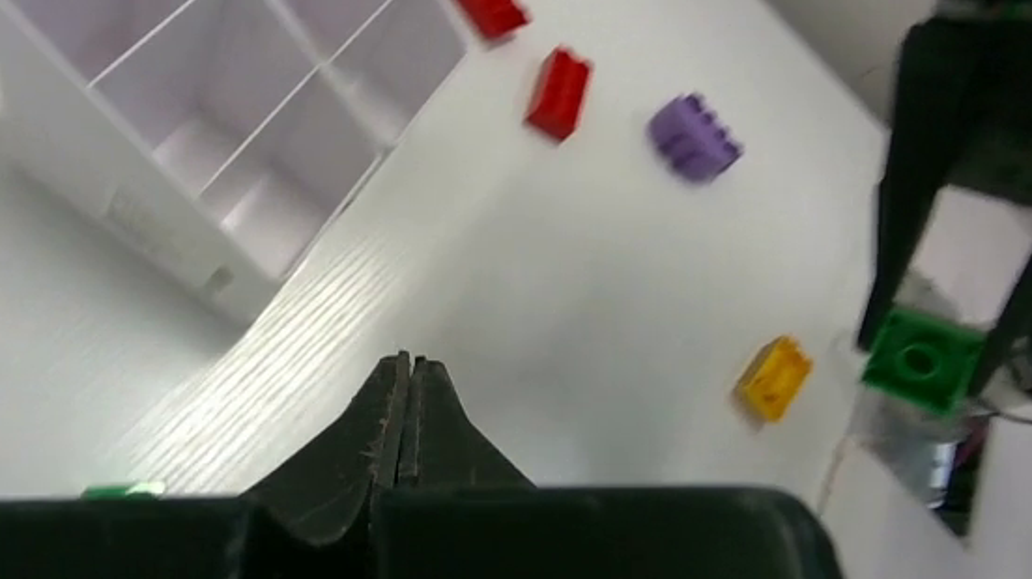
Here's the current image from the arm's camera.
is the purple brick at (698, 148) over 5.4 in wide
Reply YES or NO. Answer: NO
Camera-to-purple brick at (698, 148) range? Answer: 21 in
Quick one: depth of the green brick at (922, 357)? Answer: 11 in
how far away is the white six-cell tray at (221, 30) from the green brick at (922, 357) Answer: 13 in
